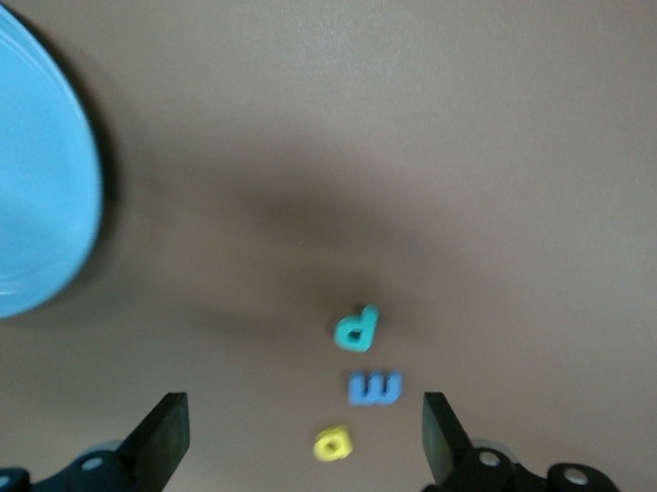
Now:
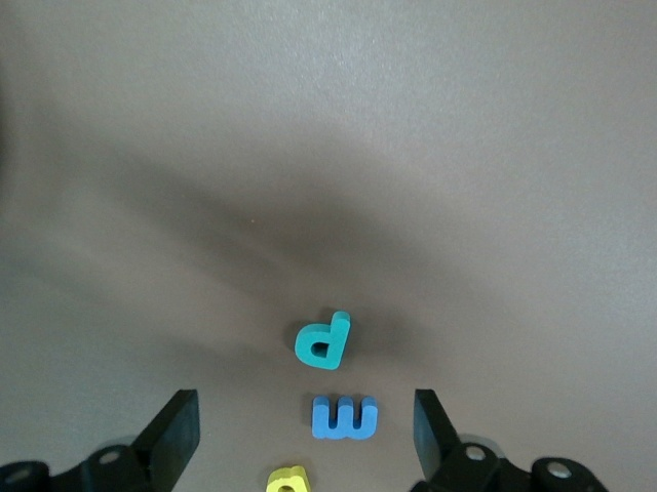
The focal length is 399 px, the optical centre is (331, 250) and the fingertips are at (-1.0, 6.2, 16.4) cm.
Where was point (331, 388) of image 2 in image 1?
[363, 365]
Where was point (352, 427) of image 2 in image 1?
[380, 396]
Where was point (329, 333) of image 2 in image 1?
[360, 324]
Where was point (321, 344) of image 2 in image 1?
[355, 333]
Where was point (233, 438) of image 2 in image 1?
[287, 407]
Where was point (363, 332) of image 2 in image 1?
[388, 320]
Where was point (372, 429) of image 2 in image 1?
[395, 397]
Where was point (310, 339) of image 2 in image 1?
[346, 329]
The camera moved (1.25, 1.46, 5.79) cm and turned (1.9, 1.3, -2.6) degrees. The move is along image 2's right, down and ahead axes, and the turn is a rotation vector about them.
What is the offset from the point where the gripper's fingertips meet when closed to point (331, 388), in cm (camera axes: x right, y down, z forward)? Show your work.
In image 1: (363, 365)
Lens distortion: small
With the camera's turn undone = (363, 365) rotated by (-1.9, -1.3, 2.6) degrees = (349, 380)
Disparity in x = 349 - 331 = 18 px
Pixels from centre = 349 - 331 = 18 px
Depth = (focal length · move right - pixels from centre · move ahead) / disparity = (399 · 1.25 - 18 · 5.79) / 18 = (498.75 - 104.22) / 18 = 394.53 / 18 = 21.9 cm
Right of the camera = (x - centre x) · depth / focal length = (331 - 331) · 21.9 / 399 = 0.0 cm
Down from the camera = (y - centre y) · depth / focal length = (388 - 250) · 21.9 / 399 = 7.6 cm
From the fingertips = (right, down, depth) - fingertips = (0.0, 7.6, 21.9) - (-1.0, 6.2, 16.4) = (1.0, 1.4, 5.5) cm
Between the fingers? no
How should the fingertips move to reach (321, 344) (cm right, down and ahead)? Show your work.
In image 1: (355, 333)
Lens distortion: small
With the camera's turn undone = (355, 333) rotated by (-1.9, -1.3, 2.6) degrees = (342, 348)
Disparity in x = 342 - 321 = 21 px
Pixels from centre = 342 - 331 = 11 px
Depth = (focal length · move right - pixels from centre · move ahead) / disparity = (399 · 1.25 - 11 · 5.79) / 21 = (498.75 - 63.69) / 21 = 435.06 / 21 = 20.7 cm
Right of the camera = (x - centre x) · depth / focal length = (321 - 331) · 20.7 / 399 = -0.5 cm
Down from the camera = (y - centre y) · depth / focal length = (344 - 250) · 20.7 / 399 = 4.9 cm
From the fingertips = (right, down, depth) - fingertips = (-0.5, 4.9, 20.7) - (-1.0, 6.2, 16.4) = (0.5, -1.3, 4.3) cm
Between the fingers? no
